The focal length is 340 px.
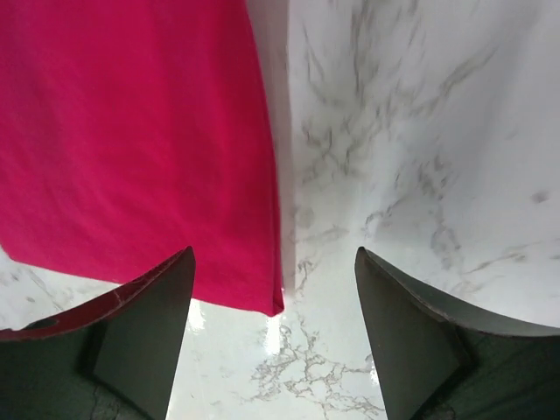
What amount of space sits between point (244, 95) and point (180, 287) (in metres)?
0.080

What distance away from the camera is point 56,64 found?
0.507 feet

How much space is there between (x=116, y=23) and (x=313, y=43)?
0.081 metres

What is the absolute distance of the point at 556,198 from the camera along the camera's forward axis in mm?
128

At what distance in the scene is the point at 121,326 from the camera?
0.265 ft

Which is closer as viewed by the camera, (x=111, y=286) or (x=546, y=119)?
(x=546, y=119)

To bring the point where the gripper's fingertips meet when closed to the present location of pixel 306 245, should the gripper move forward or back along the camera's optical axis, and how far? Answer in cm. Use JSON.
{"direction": "forward", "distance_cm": 2.7}

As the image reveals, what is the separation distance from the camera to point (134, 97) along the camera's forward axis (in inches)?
5.99

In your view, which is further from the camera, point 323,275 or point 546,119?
point 323,275

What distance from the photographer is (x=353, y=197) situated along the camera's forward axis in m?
0.154

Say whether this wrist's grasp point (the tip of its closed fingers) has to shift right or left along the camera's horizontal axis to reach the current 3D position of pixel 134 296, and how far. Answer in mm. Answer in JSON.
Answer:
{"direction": "left", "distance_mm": 38}

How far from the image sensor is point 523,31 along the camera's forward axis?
0.107m

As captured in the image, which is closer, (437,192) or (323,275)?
(437,192)

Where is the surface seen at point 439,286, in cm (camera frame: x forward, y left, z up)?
(16.3, -7.7, -3.6)

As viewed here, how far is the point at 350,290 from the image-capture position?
7.15 inches

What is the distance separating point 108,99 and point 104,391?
12.9 cm

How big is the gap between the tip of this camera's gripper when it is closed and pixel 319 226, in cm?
3.2

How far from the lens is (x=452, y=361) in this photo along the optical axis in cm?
6.8

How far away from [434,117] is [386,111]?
0.058ft

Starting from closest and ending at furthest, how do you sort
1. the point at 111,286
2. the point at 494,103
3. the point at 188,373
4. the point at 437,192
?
the point at 494,103 → the point at 437,192 → the point at 111,286 → the point at 188,373

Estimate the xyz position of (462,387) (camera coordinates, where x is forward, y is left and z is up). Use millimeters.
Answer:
(64, -35, -34)

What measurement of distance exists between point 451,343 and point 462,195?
0.287 feet

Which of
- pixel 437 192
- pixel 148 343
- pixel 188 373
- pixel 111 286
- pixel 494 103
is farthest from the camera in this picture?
pixel 188 373

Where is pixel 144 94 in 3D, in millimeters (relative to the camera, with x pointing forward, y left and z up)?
(150, 59, 52)

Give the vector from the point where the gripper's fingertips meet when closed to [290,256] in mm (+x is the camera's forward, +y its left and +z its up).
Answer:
(34, -9, -4)

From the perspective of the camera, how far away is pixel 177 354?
4.90 inches

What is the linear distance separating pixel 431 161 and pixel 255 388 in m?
0.212
